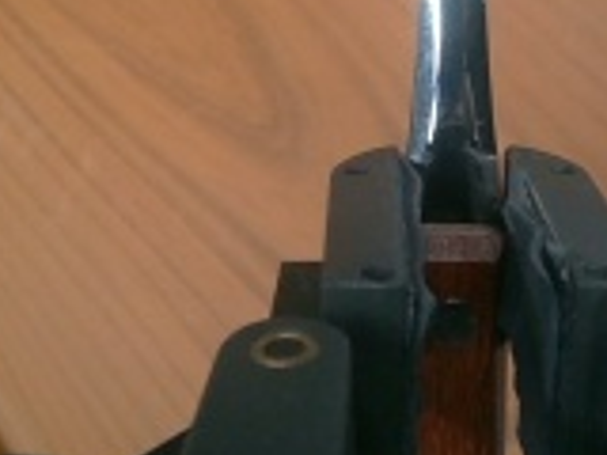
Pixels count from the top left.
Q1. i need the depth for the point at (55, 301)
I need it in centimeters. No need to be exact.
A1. Somewhere near 24 centimeters.

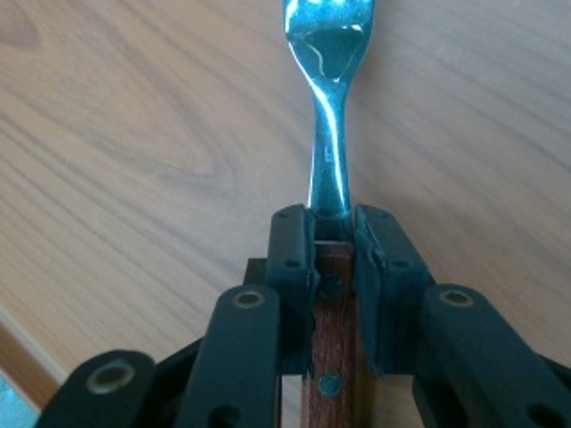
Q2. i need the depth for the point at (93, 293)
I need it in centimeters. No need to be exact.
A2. Somewhere near 16 centimeters.

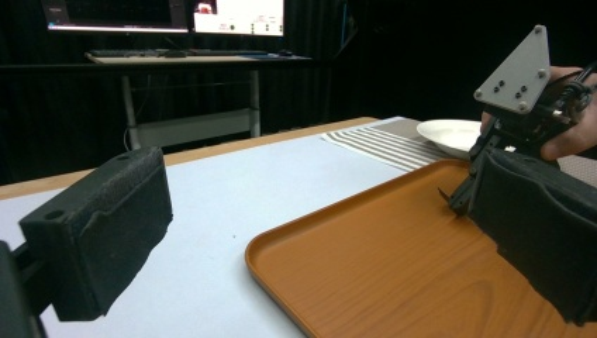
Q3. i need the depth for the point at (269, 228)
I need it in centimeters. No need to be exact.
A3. Somewhere near 31 centimeters.

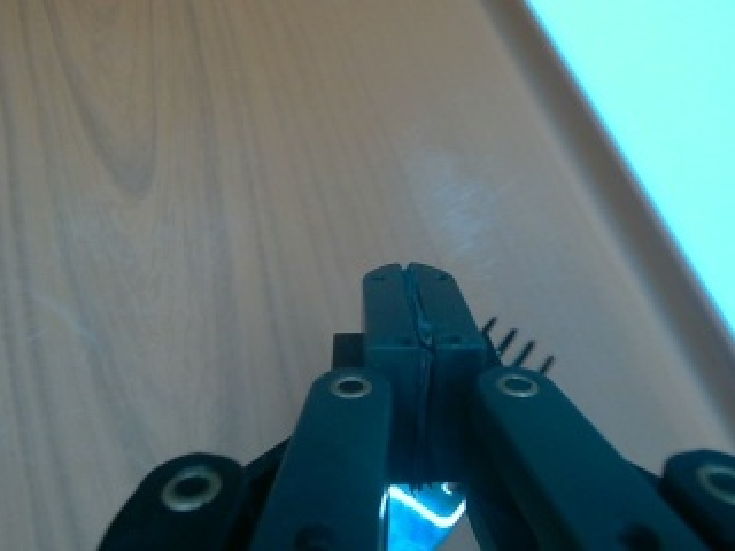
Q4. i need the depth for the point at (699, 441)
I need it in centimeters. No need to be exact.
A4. Somewhere near 14 centimeters.

